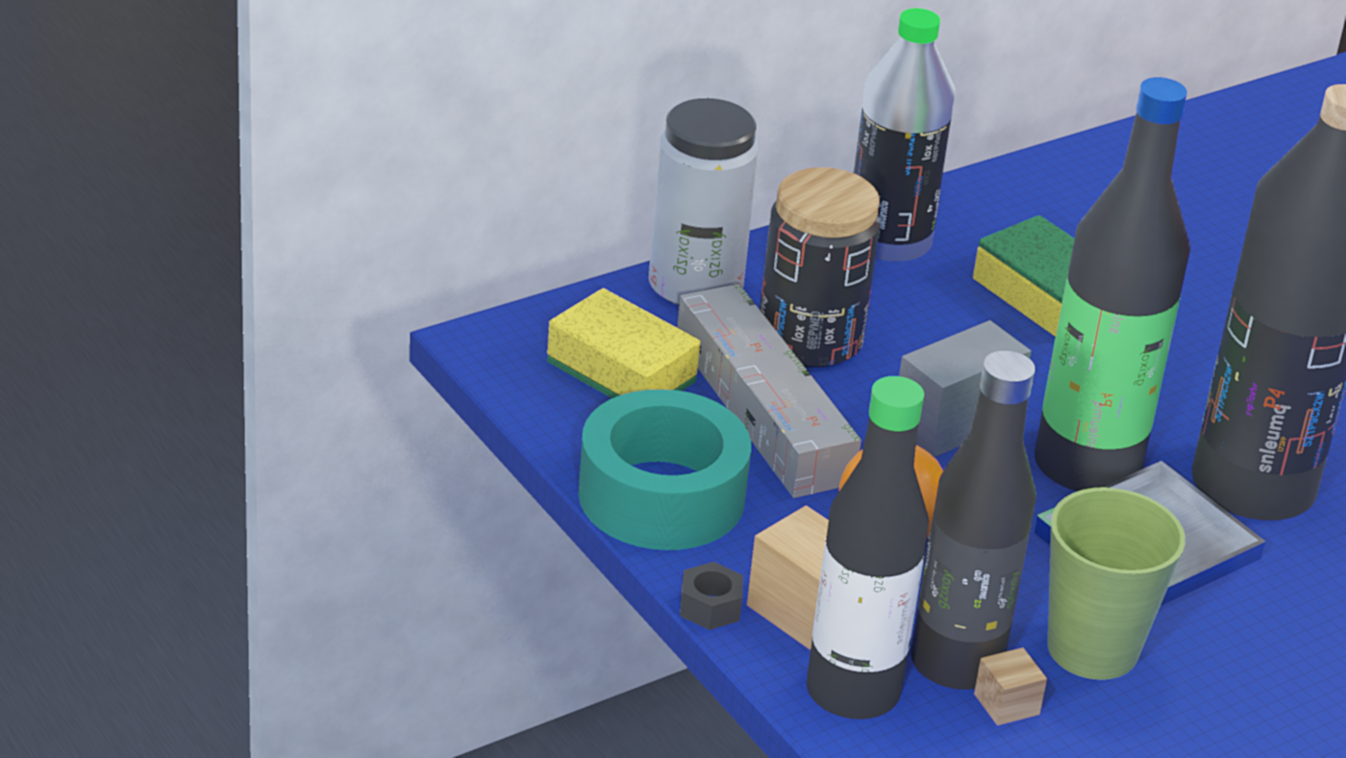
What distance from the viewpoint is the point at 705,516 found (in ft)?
6.210

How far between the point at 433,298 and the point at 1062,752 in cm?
82.5

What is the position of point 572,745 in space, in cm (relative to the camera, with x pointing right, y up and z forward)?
(-9.7, -35.3, 277.0)

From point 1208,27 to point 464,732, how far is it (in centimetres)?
98.3

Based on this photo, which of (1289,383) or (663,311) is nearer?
(1289,383)

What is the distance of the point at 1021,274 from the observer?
213.7 centimetres

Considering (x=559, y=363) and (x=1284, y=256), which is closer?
(x=1284, y=256)

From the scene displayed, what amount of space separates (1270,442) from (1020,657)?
266mm

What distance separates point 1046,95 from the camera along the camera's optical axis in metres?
2.699

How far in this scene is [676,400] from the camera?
1.954 metres

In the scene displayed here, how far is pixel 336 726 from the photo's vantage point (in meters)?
2.629

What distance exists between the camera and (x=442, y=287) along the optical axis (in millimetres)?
2404

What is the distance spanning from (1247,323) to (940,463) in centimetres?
23.6

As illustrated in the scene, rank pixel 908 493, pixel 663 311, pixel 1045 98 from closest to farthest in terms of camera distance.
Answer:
pixel 908 493 → pixel 663 311 → pixel 1045 98

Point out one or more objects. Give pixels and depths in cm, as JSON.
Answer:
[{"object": "sponge", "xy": [621, 347], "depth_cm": 201.7}, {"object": "bottle", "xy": [1118, 309], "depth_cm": 189.2}]

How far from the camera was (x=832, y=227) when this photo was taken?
2.003 meters

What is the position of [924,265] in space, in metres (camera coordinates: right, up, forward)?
(0.192, 0.086, 2.195)

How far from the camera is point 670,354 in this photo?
201.5cm
